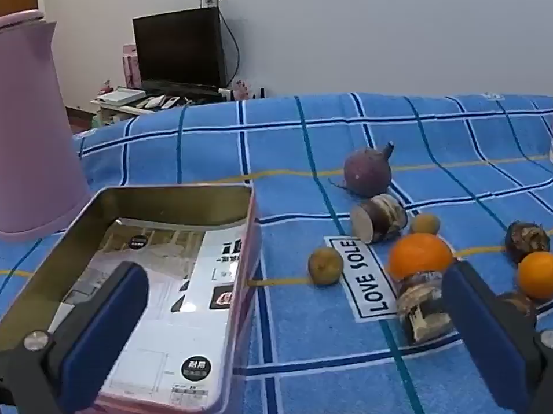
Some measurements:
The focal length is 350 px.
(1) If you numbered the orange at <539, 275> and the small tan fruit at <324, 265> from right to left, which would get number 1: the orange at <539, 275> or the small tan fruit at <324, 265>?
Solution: the orange
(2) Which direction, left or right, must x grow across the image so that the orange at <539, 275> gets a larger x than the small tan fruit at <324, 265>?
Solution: right
